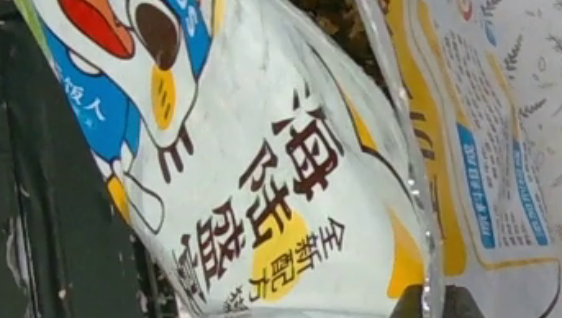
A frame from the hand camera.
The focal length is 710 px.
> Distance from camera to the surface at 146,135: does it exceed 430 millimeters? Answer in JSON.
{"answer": false}
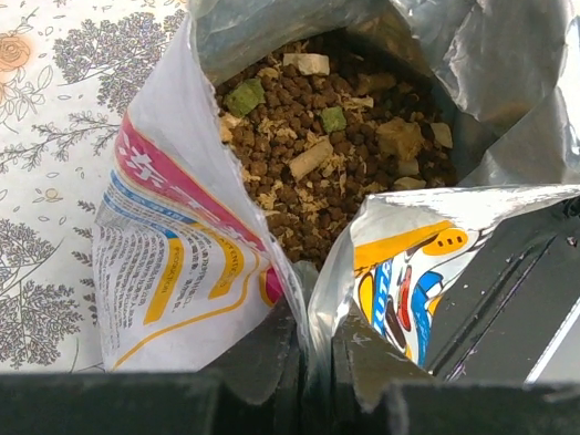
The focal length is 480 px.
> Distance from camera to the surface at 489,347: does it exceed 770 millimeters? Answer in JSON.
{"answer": false}
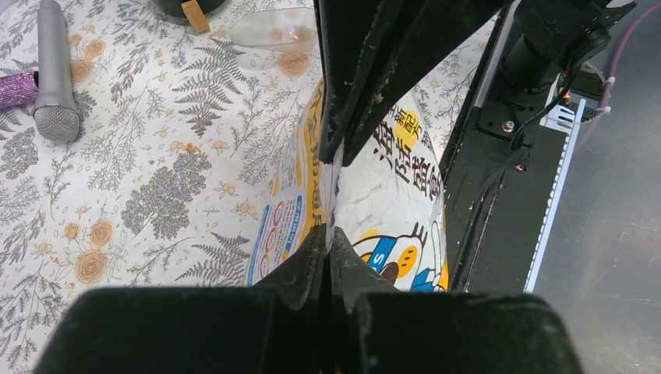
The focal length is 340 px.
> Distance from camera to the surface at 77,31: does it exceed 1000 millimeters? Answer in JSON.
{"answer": false}
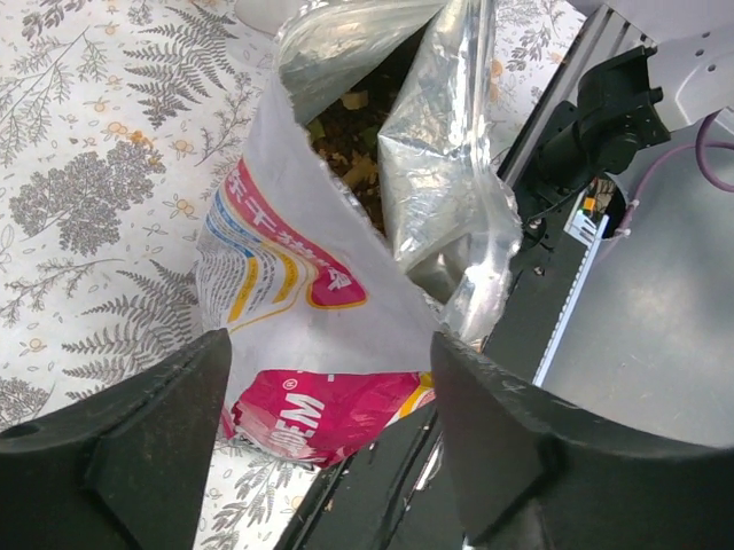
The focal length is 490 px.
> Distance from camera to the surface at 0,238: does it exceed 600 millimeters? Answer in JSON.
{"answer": false}
